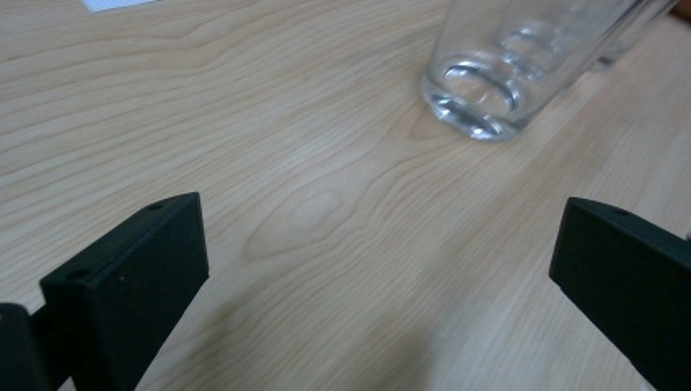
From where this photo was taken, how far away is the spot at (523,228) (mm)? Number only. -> 152
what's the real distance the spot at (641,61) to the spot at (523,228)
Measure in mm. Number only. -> 250
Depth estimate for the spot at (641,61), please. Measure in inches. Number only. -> 11.4
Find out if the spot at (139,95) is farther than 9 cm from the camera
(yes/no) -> Yes
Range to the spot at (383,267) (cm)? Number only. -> 12.6
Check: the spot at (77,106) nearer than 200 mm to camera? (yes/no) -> Yes
